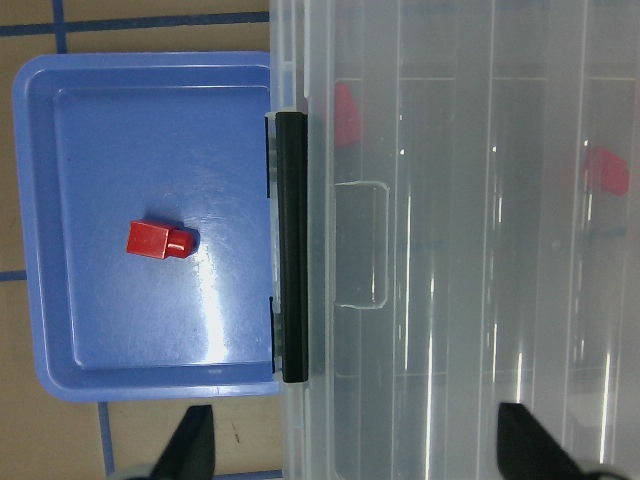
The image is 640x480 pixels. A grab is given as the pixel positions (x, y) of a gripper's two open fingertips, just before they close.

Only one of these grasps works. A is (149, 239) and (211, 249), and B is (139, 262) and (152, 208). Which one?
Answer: B

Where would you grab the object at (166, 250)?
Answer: [[160, 265], [170, 213]]

